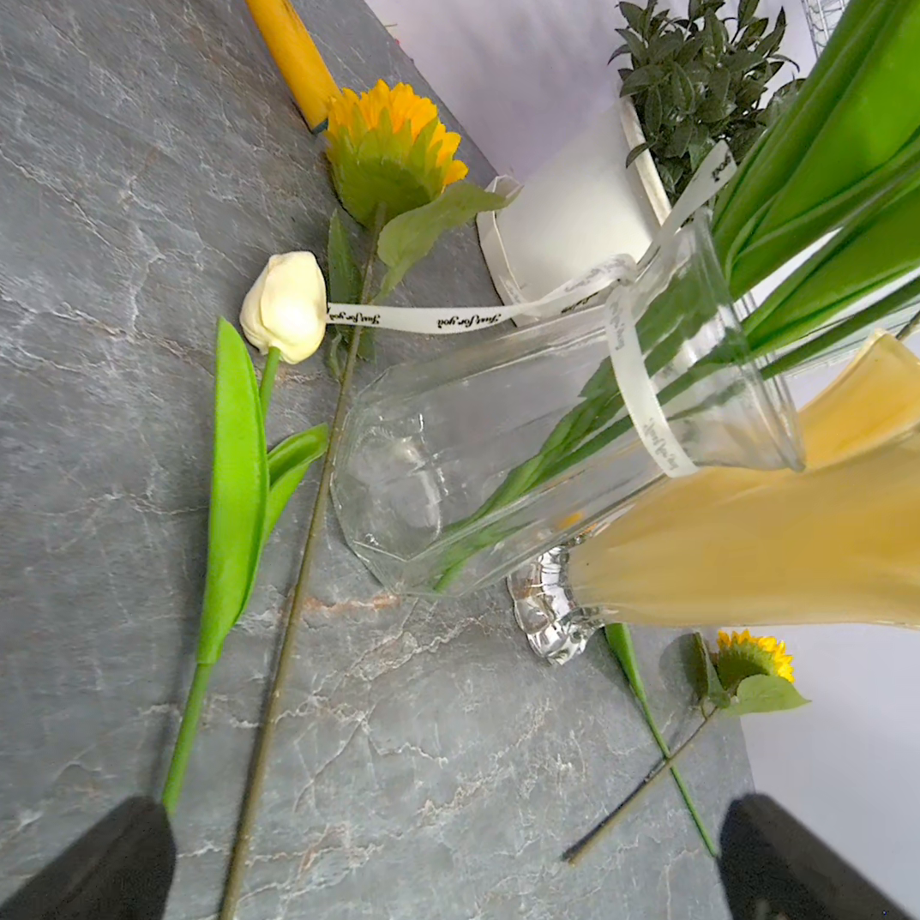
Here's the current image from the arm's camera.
In end-effector coordinates, the vertical delta from the gripper's pointing axis to the white tulip at (285, 304) is 4.6 cm up.
In end-effector coordinates, the vertical delta from the gripper's pointing axis to the yellow sunflower at (389, 139) is 10.9 cm up.
To center on the white tulip at (285, 304), the arm must translate left.
To line the gripper up with the yellow sunflower at (389, 139), it needs to move 2.4 cm left.
Along the tool axis, the white tulip at (285, 304) sits beyond the tool tip by 18.9 cm.
